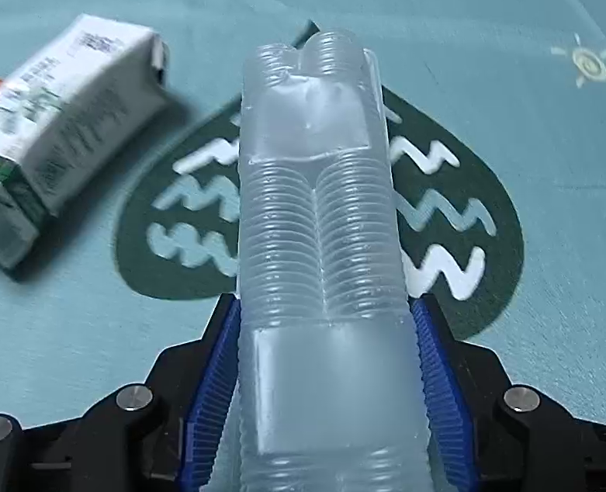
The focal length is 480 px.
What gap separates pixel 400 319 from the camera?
0.383ft

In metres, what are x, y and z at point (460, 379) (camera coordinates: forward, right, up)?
(0.086, 0.030, -0.026)

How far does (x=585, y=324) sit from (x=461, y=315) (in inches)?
1.86

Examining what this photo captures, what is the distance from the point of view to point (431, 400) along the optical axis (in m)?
0.100

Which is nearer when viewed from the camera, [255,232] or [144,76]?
[255,232]

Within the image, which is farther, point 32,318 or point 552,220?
point 552,220

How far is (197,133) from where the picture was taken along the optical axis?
0.629ft

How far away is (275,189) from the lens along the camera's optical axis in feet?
0.440

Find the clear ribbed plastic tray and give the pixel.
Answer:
[320, 257]

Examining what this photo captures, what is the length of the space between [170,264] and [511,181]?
13.4 cm

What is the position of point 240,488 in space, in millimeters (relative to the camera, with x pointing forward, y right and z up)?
(109, -16, -61)

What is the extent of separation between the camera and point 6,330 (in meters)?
0.144

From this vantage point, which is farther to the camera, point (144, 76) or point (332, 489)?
point (144, 76)

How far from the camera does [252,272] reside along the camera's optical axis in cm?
12.5

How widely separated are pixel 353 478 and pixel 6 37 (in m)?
0.306

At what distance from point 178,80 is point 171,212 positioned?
0.251 ft

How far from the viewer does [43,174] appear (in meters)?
0.147

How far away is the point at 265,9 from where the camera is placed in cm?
24.3
